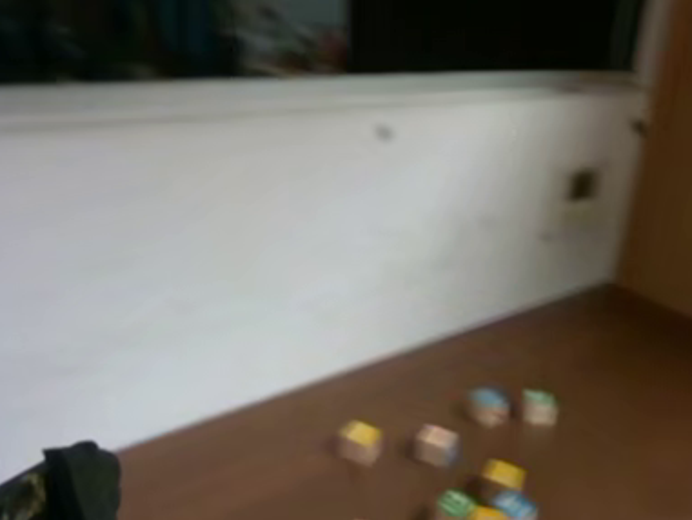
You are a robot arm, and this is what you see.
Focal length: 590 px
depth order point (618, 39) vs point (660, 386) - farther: point (618, 39)
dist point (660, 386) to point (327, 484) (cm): 51.2
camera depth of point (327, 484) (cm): 63.9
